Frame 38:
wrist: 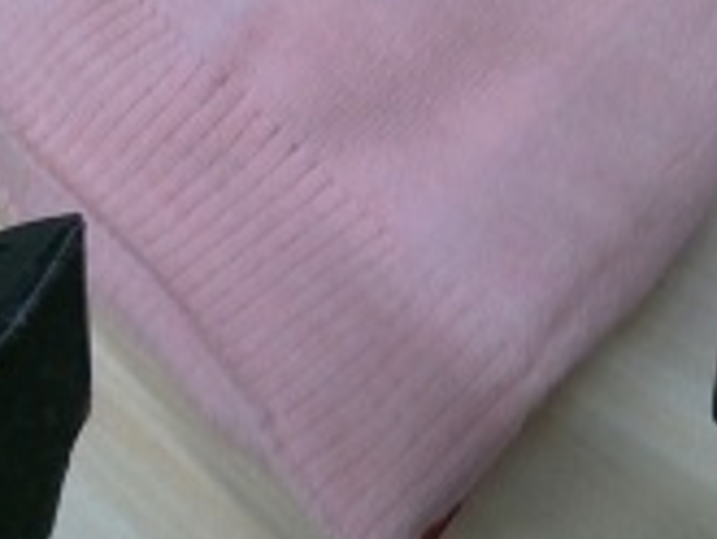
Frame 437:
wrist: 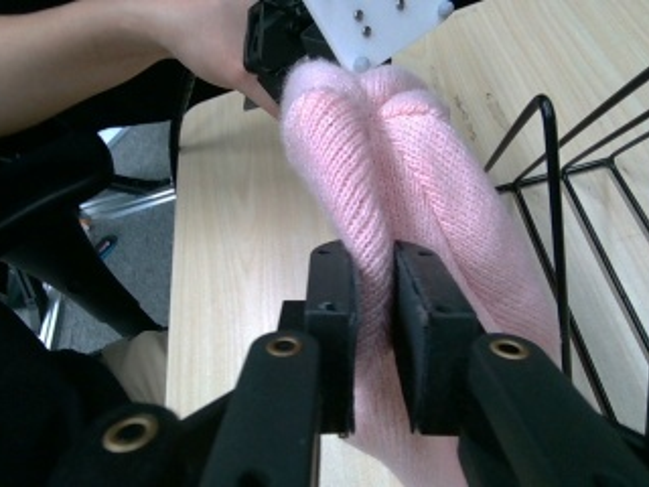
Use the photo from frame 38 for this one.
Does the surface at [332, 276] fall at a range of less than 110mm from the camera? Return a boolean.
False

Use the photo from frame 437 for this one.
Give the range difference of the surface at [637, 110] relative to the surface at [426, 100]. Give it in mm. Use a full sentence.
The depth gap between the surface at [426, 100] and the farther surface at [637, 110] is 168mm.

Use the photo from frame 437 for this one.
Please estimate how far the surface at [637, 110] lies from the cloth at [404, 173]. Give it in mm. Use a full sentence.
From the surface at [637, 110] to the cloth at [404, 173] it is 270mm.

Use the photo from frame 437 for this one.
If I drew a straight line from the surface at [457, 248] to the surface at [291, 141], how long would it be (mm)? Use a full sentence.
Between the surface at [457, 248] and the surface at [291, 141], the distance is 60mm.

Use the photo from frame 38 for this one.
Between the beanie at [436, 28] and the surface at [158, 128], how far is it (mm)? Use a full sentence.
The estimated distance from the beanie at [436, 28] to the surface at [158, 128] is 60mm.

